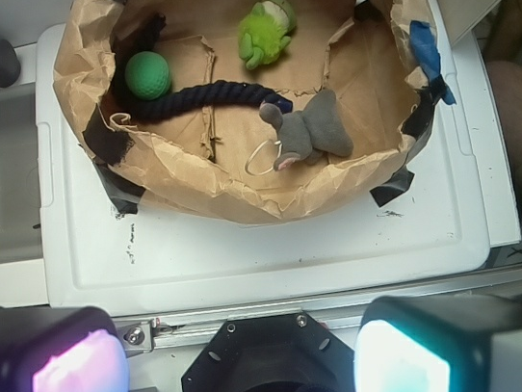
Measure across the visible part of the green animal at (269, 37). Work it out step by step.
Actual size ≈ 4.4 cm
Edge pixels: (245, 17), (283, 48)
Apparent size = √((283 − 245)² + (48 − 17)²) = 49 px
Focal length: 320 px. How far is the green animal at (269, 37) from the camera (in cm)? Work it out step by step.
Depth = focal length × actual size ÷ apparent size = 320 × 4.4 ÷ 49 = 28.7 cm
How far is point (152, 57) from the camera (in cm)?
27.4
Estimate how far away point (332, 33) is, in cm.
29.8
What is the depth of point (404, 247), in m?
0.285
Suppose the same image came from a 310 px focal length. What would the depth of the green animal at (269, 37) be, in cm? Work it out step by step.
Depth = focal length × actual size ÷ apparent size = 310 × 4.4 ÷ 49 = 27.8 cm
